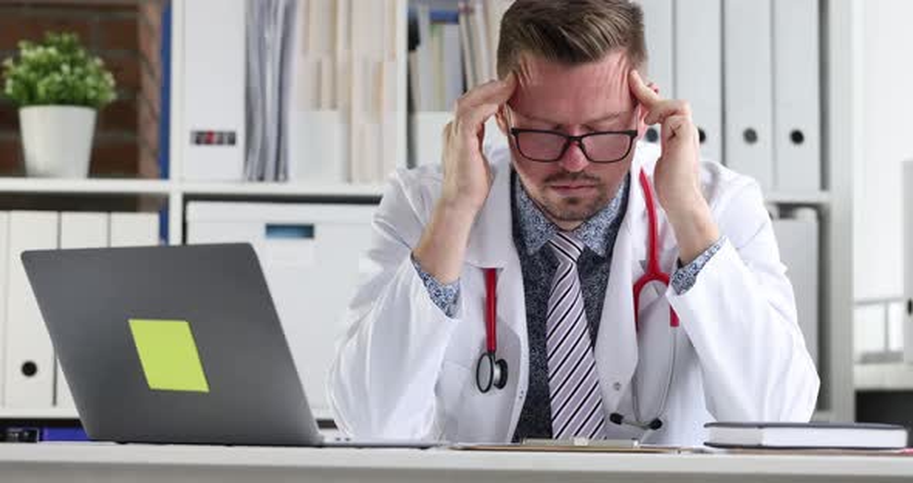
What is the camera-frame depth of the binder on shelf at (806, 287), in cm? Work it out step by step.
Opposite edges: (781, 217), (818, 362)
Physical size across the view ≈ 28.3 cm
Apparent size = √((818 - 781)² + (362 - 217)²) = 150 px
Focal length ≈ 1500 px
Depth = focal length · physical size / apparent size = 1500 · 28.3 / 150 = 283.0 cm
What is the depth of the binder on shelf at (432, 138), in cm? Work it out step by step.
Opposite edges: (431, 111), (431, 164)
Physical size across the view ≈ 9.9 cm
Apparent size = 164 - 111 = 53 px
Depth = focal length · physical size / apparent size = 1500 · 9.9 / 53 = 280.2 cm
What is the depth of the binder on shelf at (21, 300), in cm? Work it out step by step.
Opposite edges: (32, 211), (27, 408)
Physical size across the view ≈ 35.8 cm
Apparent size = √((32 - 27)² + (408 - 211)²) = 197 px
Depth = focal length · physical size / apparent size = 1500 · 35.8 / 197 = 272.6 cm
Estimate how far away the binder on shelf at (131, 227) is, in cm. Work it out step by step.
Opposite edges: (109, 229), (159, 229)
Physical size across the view ≈ 9.0 cm
Apparent size = 159 - 109 = 50 px
Depth = focal length · physical size / apparent size = 1500 · 9.0 / 50 = 270.0 cm
